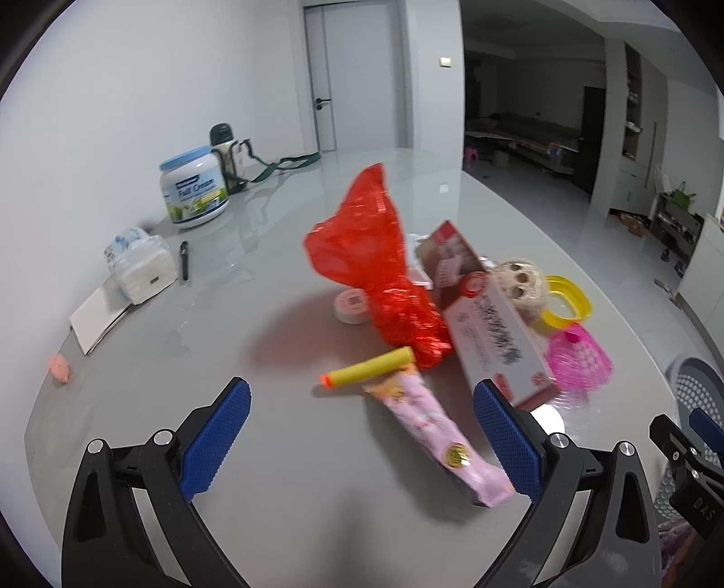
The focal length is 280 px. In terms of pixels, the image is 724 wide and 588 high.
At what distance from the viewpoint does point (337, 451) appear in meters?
0.168

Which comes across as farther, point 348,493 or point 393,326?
point 393,326

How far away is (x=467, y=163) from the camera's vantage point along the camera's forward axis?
134.74 inches

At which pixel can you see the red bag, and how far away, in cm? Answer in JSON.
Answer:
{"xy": [375, 271], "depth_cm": 20.0}

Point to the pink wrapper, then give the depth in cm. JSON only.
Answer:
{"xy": [435, 434], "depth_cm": 14.5}

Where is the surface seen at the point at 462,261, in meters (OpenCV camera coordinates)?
(0.087, -0.036, 0.231)

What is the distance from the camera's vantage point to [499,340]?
16.7 centimetres

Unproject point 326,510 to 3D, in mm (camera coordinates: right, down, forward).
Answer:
(-23, 129, 136)

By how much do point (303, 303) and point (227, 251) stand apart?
19.7 cm

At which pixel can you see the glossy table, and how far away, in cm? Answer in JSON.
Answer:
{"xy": [280, 489], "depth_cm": 14.6}

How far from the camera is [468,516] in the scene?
0.124 metres

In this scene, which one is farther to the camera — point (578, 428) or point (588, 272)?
point (588, 272)

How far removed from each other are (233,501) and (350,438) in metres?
0.097

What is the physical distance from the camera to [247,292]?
0.304 m

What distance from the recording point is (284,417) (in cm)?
18.8

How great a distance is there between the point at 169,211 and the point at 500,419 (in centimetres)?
62.5

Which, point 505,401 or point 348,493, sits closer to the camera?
point 505,401

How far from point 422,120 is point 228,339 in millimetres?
2187

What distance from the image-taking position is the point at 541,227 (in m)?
1.953

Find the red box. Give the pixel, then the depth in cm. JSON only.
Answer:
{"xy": [493, 326], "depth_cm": 17.7}

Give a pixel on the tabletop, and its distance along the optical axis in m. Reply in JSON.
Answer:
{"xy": [181, 361], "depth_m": 0.229}

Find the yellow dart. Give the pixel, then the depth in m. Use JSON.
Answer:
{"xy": [369, 367], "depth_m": 0.195}

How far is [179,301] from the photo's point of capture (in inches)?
11.97
